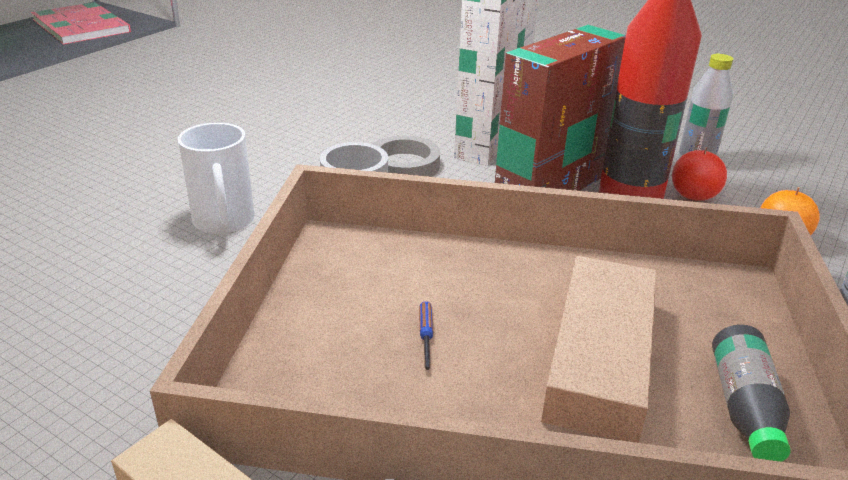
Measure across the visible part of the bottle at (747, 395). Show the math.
Real size ≈ 4.8 cm
Edges: (726, 403), (780, 385)
Size in pixels = sqrt((780 - 726)^2 + (403 - 385)^2) = 57 px
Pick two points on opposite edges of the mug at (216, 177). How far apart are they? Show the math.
Real size ≈ 7.6 cm
Edges: (186, 183), (249, 172)
Size in pixels = sqrt((249 - 186)^2 + (183 - 172)^2) = 64 px
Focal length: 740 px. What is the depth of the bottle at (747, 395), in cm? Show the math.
Depth = focal length * real size / size in pixels = 740 * 4.8 / 57 = 62.3 cm
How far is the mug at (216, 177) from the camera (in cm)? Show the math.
Depth = focal length * real size / size in pixels = 740 * 7.6 / 64 = 87.9 cm
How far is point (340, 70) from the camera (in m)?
1.407
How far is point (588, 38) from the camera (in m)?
0.944
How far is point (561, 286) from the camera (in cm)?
84.3
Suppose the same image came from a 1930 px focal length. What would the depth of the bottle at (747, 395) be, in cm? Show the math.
Depth = focal length * real size / size in pixels = 1930 * 4.8 / 57 = 162.5 cm
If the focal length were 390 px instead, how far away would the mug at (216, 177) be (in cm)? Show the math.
Depth = focal length * real size / size in pixels = 390 * 7.6 / 64 = 46.3 cm
